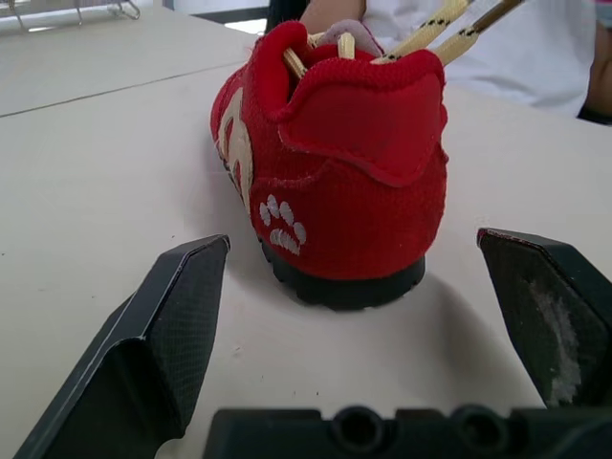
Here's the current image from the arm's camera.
Question: Which has the larger distance to the camera, the point at 382,76 or the point at 236,131?
Answer: point at 236,131

Question: camera to the point at 272,322 distance pls
Measure in cm.
Answer: 10.9

Question: Range to the point at 310,91? Measure in cm.
Answer: 8.4

Question: Estimate depth: the point at 362,41. Measure in cm.
Answer: 11.4

Question: How far is it from the point at 236,131 over to the point at 338,95? Measure in cm.
Answer: 4.2

Question: dist the point at 362,41 to the point at 310,91? Measure in cm.
Answer: 4.3

Question: The point at 511,296 is how far from the camera? Measure in cm.
Answer: 8.7

